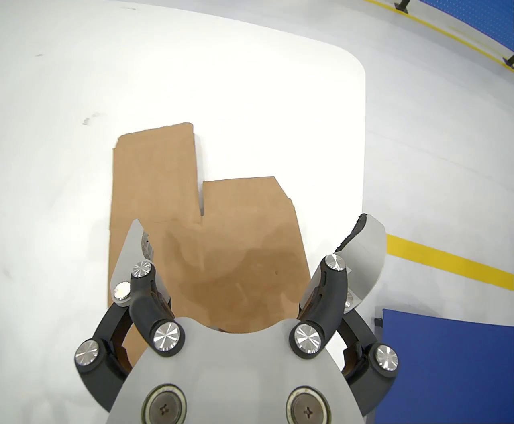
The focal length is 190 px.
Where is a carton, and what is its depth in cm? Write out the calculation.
Position in the image: (208, 225)
Opposite edges: (109, 222), (300, 232)
Size in pixels = √((300 − 109)² + (232 − 222)²) = 191 px
True size ≈ 16.9 cm
Distance = focal length × true size / size in pixels = 190 × 16.9 / 191 = 16.8 cm
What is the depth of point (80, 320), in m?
0.15
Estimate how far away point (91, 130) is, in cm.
19.9
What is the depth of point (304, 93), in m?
0.23
